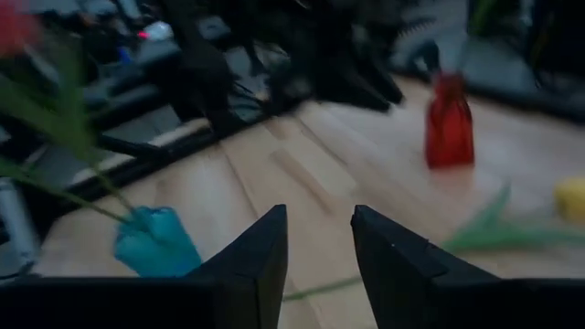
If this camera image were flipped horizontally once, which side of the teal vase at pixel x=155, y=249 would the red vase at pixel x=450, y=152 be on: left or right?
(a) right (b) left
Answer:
b
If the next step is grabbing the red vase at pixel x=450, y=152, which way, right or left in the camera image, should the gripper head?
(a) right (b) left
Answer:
a
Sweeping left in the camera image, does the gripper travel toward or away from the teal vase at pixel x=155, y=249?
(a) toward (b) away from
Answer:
a
